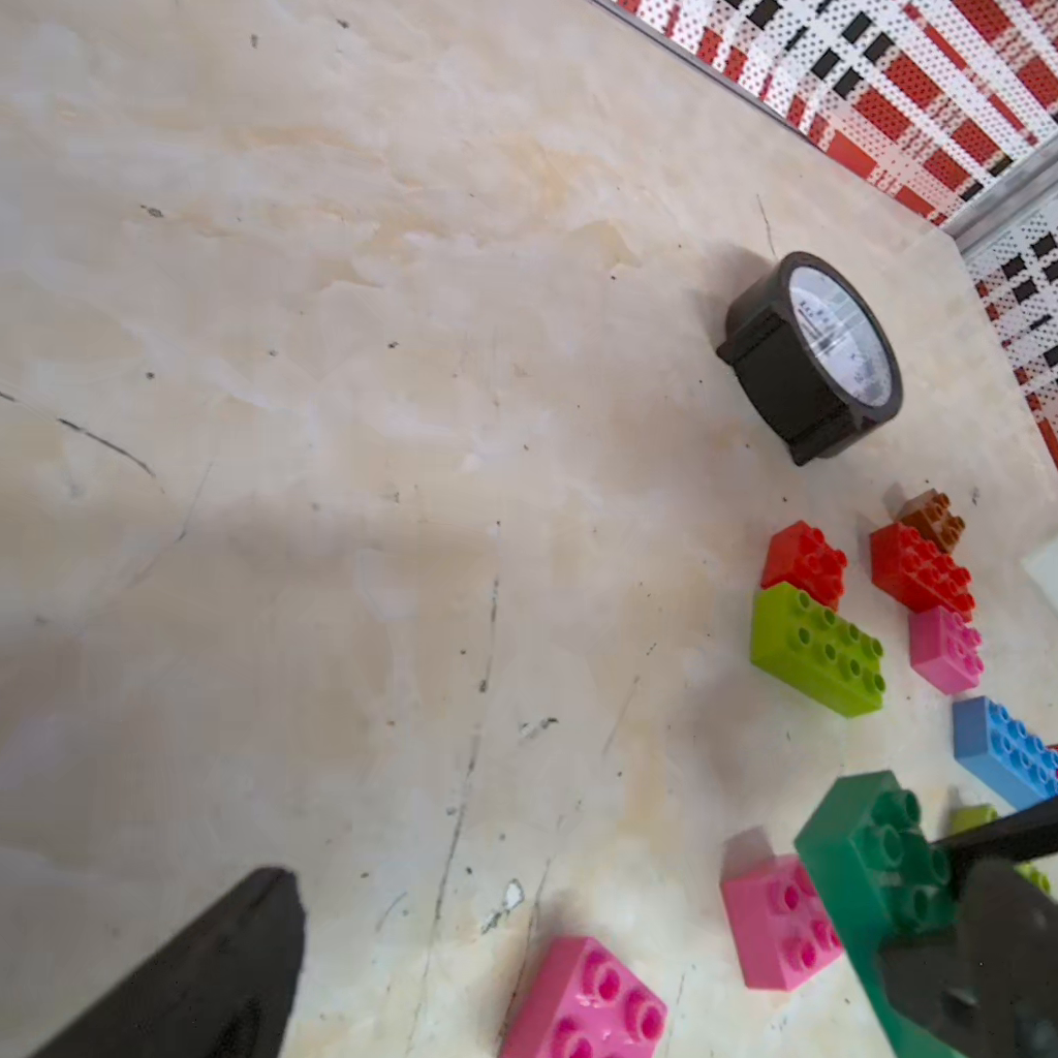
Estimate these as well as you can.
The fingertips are 11 cm off the tabletop.
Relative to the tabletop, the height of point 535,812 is 0 cm.
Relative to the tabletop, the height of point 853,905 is 7 cm.
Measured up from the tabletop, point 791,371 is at 3 cm.
